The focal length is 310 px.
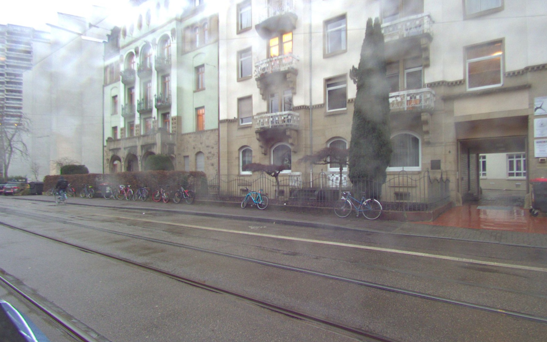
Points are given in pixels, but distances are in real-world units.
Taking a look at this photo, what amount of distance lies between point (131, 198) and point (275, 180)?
981 centimetres

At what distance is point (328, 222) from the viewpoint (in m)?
10.6

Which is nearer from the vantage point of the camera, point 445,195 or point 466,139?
point 445,195

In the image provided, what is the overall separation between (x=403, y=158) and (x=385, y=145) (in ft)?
18.5

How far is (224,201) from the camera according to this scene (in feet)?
53.1

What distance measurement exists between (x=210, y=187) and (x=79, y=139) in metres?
33.3

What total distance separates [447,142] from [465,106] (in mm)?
1740

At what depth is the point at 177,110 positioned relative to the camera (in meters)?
27.3

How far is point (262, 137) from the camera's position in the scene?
20849mm

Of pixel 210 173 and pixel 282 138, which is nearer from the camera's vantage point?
pixel 282 138

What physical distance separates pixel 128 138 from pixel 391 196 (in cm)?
2756

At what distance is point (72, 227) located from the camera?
1017cm

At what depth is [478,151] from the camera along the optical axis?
75.9 feet

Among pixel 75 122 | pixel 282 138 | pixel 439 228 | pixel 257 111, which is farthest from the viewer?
pixel 75 122

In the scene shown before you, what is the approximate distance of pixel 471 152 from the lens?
66.8 ft

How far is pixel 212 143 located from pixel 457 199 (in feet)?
57.3

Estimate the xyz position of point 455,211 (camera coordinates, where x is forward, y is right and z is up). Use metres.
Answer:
(14.53, 8.52, -1.84)

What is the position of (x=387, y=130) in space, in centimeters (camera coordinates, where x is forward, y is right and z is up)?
(1146, 421, 145)

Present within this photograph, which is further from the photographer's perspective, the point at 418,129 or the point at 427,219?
the point at 418,129

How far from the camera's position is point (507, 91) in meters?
13.3

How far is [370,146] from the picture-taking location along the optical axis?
1154cm

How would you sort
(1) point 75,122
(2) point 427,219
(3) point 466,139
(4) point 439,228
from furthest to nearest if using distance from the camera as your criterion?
(1) point 75,122
(3) point 466,139
(2) point 427,219
(4) point 439,228

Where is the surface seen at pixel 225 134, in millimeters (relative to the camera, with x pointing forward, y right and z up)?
(23858, -3662, 2747)
